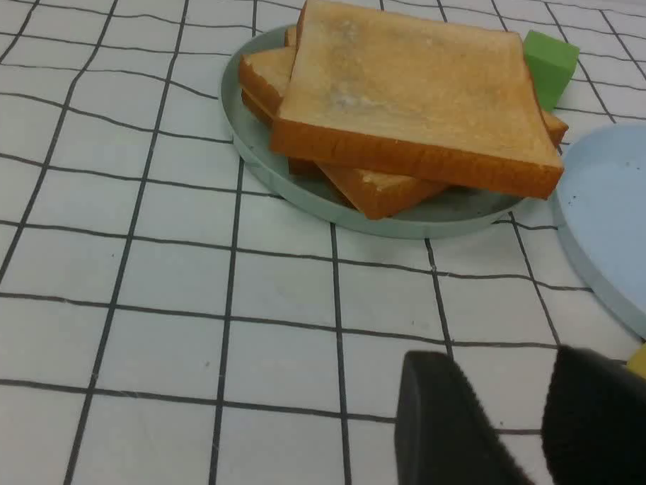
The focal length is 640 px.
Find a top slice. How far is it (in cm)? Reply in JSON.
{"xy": [410, 103], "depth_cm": 29.0}
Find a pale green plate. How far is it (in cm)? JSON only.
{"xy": [460, 211], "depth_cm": 32.7}
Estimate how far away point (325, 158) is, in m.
0.279
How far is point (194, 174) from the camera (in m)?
0.324
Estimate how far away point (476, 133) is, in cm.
28.1
